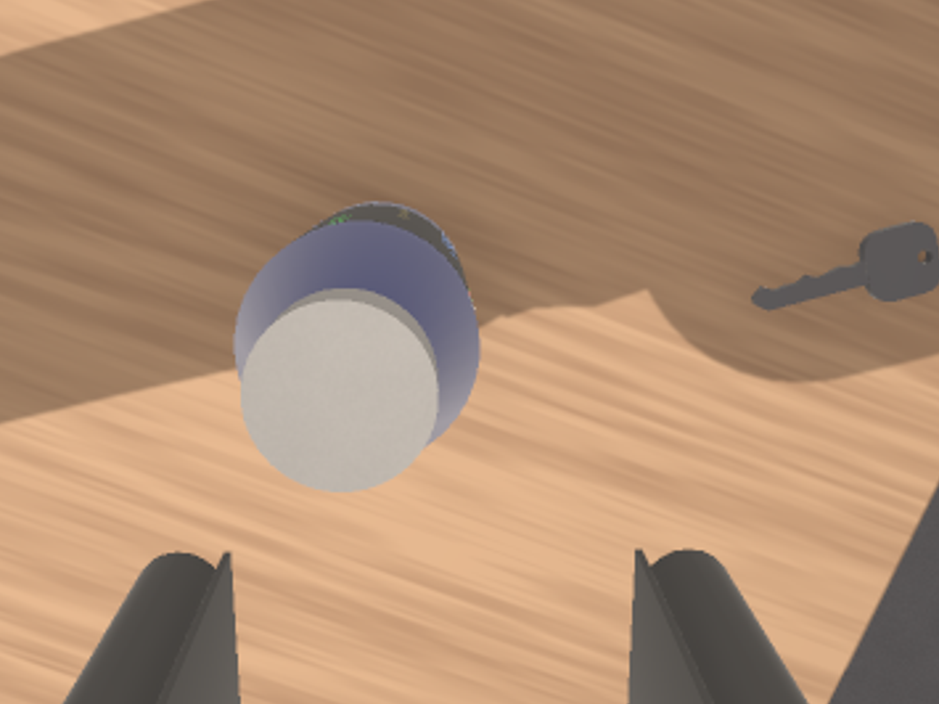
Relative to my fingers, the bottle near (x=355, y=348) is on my left.
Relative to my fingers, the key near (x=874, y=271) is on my right.
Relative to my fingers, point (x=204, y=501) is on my left.
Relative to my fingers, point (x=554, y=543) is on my right.
